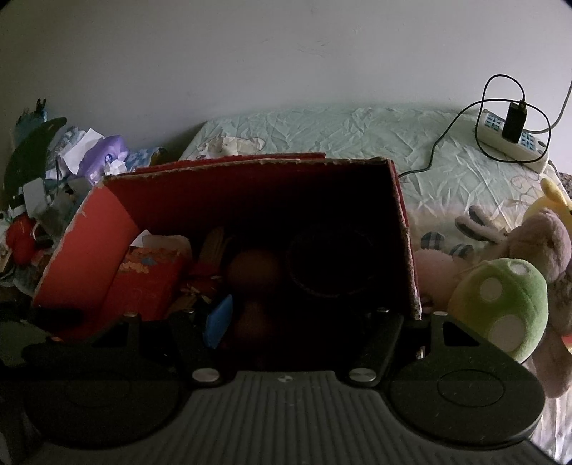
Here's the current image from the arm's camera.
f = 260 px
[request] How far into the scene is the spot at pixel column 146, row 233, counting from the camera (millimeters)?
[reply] 309 millimeters
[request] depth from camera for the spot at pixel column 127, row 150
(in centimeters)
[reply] 55.7 centimeters
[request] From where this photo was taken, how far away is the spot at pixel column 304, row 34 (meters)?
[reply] 0.408 meters
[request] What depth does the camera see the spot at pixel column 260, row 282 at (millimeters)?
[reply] 235 millimeters
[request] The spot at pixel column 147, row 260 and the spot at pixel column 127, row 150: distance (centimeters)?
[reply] 44.1 centimeters
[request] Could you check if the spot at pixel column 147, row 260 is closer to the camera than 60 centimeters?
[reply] yep
